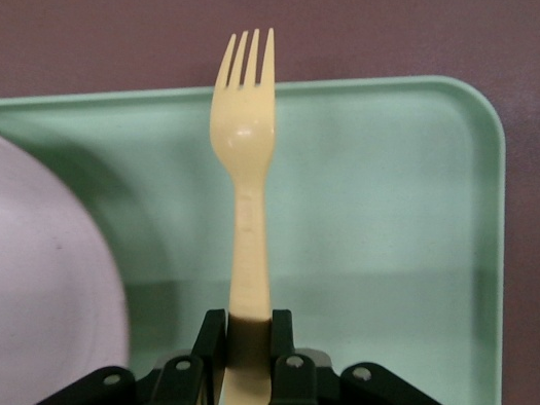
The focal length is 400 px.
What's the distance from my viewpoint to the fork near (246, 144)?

15.0 cm

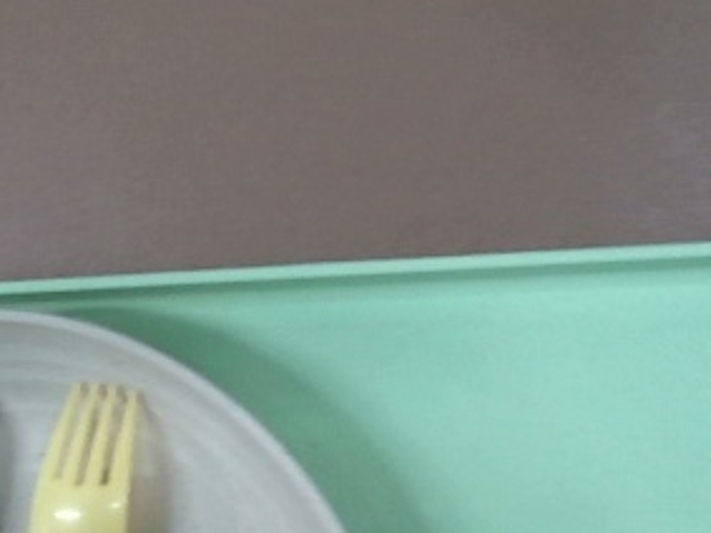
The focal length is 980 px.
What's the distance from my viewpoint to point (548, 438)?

23.2 cm

